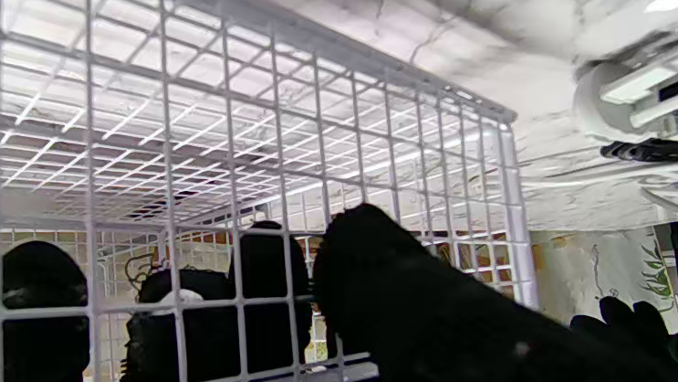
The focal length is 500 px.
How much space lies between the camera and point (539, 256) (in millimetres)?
1320

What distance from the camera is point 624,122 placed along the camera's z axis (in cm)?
22.6

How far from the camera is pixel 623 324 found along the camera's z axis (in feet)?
1.34

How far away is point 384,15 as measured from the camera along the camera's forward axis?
0.539ft

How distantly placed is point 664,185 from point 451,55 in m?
0.43

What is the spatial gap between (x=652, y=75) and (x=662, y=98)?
0.01 m

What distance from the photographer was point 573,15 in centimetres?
18.4

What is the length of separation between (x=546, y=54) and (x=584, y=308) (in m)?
1.24

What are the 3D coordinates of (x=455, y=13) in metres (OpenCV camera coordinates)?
(0.035, -0.055, 0.171)

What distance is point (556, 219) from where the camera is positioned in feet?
2.43

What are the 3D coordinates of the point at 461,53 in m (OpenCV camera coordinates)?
(0.043, -0.050, 0.200)

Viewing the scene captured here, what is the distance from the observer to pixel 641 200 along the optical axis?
25.32 inches

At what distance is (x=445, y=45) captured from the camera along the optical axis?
19.1cm

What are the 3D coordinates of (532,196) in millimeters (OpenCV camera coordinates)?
(186, 7, 534)

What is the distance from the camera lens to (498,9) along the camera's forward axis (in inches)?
6.80
